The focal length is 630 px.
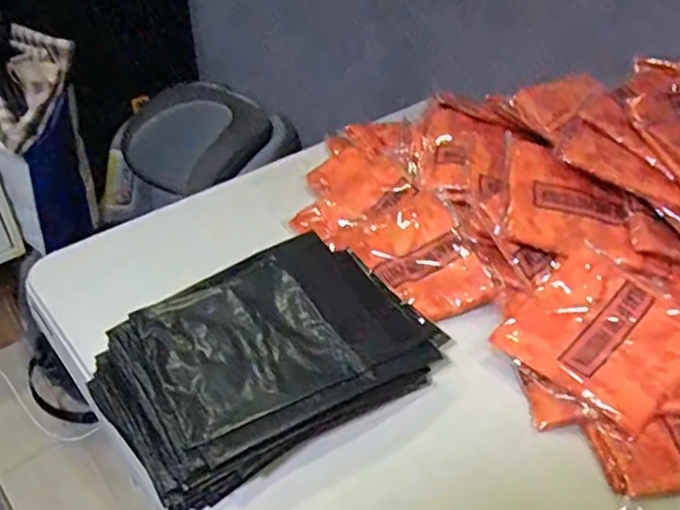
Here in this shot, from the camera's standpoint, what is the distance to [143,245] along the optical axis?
2.227 feet

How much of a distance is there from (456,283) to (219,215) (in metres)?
0.29

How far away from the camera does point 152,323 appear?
47.5cm

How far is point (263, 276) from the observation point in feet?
1.70

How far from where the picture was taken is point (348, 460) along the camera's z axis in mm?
452

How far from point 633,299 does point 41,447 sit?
1.19 m

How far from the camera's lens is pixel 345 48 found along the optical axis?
1227mm

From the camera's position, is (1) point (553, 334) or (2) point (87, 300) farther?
(2) point (87, 300)

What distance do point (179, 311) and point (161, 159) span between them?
925 millimetres

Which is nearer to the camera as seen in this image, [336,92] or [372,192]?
[372,192]

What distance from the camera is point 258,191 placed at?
0.73 metres

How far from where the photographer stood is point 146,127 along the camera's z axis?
4.248 ft

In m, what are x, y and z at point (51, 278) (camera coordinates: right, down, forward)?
(-0.292, 0.024, 0.636)

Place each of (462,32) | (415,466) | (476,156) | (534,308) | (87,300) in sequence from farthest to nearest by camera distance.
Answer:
(462,32), (87,300), (476,156), (534,308), (415,466)

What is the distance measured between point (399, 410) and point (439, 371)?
49 mm

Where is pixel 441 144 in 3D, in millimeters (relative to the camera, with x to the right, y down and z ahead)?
(103, -113, 647)

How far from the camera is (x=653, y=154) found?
0.56m

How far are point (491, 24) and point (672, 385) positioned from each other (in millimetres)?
682

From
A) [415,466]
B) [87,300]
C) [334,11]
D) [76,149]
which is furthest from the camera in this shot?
[76,149]

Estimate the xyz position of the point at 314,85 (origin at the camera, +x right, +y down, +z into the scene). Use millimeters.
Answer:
(-51, -328, 1228)

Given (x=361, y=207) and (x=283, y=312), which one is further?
(x=361, y=207)

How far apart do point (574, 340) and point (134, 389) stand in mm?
332

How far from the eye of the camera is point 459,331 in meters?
0.55
